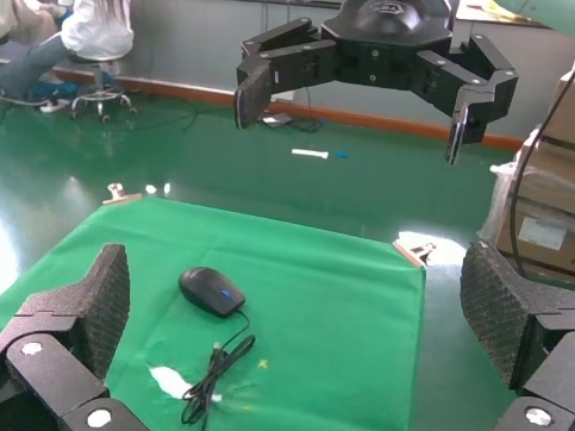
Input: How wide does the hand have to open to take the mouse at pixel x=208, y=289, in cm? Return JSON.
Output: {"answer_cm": 5.9}
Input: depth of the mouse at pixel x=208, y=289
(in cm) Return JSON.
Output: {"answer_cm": 73.2}
